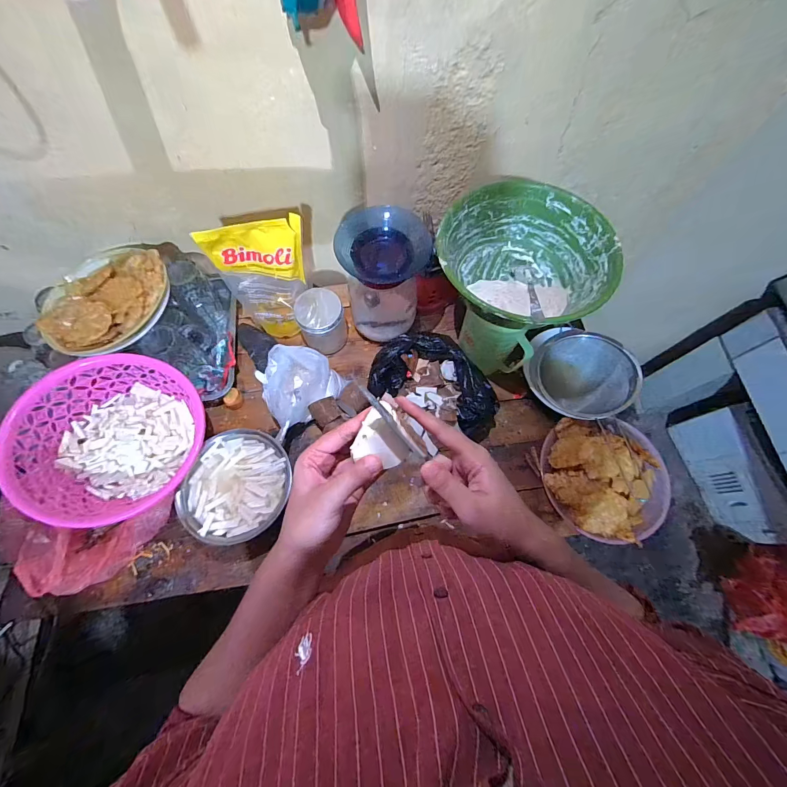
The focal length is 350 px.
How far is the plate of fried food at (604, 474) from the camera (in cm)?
60.3
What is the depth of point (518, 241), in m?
0.473
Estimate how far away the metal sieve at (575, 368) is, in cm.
65.8
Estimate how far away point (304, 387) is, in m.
0.587
